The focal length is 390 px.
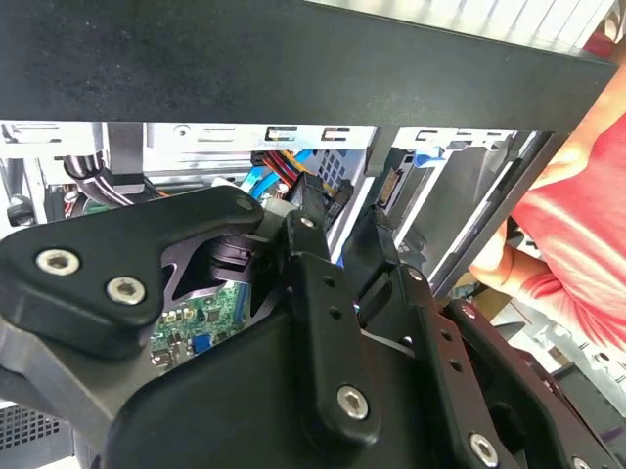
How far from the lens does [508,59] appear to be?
15.0 centimetres

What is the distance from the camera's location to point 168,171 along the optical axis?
1.044 feet

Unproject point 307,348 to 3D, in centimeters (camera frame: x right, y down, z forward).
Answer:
(-0.1, 2.2, 7.4)

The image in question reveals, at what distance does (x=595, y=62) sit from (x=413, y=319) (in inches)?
6.50

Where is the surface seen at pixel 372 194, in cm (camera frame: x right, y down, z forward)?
(3.4, -2.0, 21.6)

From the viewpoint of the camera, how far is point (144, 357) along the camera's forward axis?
0.072 m

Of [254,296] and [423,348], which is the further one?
[254,296]

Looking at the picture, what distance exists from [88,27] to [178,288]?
0.064 metres

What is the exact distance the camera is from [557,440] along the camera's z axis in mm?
82

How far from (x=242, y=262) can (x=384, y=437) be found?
0.062 meters

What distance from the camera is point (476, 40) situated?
136mm

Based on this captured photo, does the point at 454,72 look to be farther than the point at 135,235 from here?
Yes

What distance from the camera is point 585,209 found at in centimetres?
63.0

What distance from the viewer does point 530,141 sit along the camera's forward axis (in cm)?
21.0

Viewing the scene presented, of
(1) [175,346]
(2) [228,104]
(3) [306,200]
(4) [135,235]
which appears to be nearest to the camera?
(4) [135,235]

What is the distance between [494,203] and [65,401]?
0.234 metres

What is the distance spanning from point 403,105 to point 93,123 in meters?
0.102

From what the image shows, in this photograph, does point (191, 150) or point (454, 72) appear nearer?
point (191, 150)

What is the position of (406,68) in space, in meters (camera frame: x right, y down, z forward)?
(0.032, -0.055, 0.131)

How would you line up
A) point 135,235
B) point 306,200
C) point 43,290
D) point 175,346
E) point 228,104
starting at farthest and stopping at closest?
1. point 175,346
2. point 306,200
3. point 228,104
4. point 135,235
5. point 43,290

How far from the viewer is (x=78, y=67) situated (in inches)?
3.44

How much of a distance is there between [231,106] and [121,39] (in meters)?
0.032

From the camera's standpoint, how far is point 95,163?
5.63 inches
